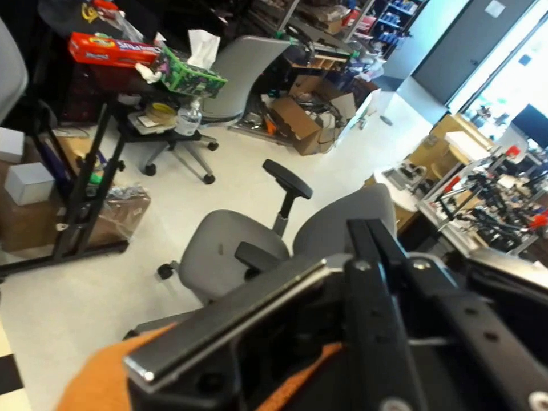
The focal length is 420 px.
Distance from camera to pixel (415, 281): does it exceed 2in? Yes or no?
Yes.

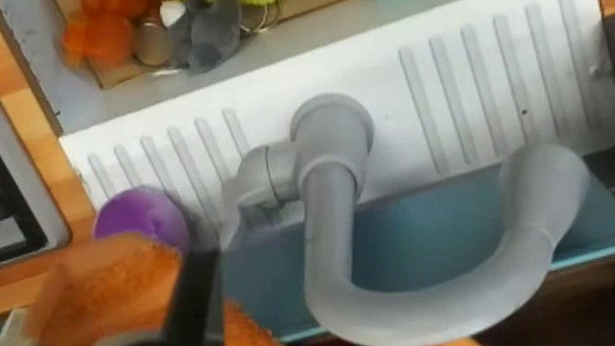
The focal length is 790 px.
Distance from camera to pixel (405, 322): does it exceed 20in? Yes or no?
No.

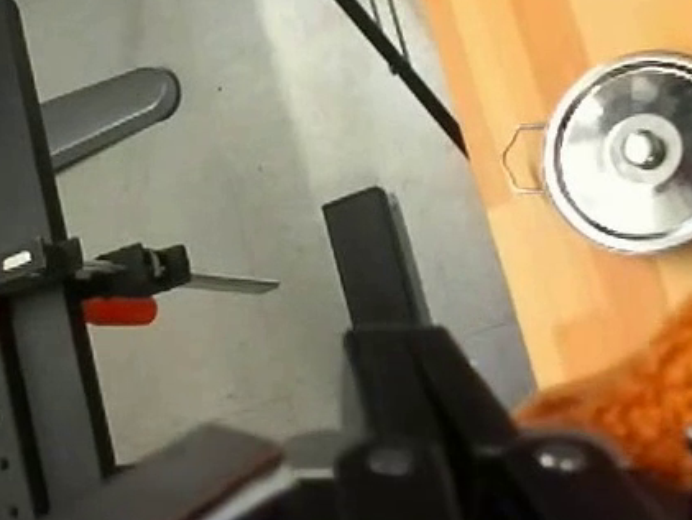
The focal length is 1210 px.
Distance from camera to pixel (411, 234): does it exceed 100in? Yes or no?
No.

